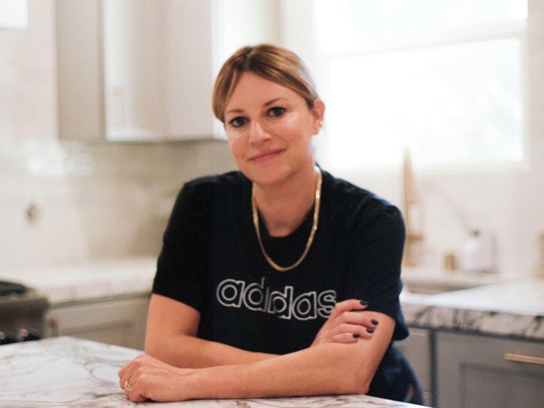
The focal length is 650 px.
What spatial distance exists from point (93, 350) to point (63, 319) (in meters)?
1.22

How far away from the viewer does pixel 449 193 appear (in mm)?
2873

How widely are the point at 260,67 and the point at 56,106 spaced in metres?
2.07

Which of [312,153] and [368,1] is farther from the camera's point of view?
[368,1]

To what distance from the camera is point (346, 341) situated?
3.83ft

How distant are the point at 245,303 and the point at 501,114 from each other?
6.05 feet

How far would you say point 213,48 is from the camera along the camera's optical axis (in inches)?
127

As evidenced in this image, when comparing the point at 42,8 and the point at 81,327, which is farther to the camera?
the point at 42,8

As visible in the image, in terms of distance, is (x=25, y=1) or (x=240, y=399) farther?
(x=25, y=1)

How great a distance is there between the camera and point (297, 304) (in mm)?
1361

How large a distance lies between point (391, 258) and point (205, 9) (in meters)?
2.26

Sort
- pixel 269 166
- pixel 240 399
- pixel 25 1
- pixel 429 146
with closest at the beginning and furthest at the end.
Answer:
pixel 240 399 < pixel 269 166 < pixel 25 1 < pixel 429 146

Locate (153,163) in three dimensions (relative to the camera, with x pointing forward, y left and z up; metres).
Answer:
(3.68, 0.67, 0.23)

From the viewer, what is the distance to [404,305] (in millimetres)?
2023

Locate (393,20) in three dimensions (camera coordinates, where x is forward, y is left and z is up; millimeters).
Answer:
(3178, -592, 896)

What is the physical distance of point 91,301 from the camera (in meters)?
2.62

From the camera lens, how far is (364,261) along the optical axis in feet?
4.35

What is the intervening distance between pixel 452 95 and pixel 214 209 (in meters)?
1.79

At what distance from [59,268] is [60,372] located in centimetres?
197

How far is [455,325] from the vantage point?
1.92 meters

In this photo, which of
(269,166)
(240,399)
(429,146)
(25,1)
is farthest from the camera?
(429,146)

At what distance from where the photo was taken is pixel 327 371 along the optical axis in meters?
1.09

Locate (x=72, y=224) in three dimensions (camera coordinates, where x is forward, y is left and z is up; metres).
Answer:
(3.28, 1.00, -0.10)
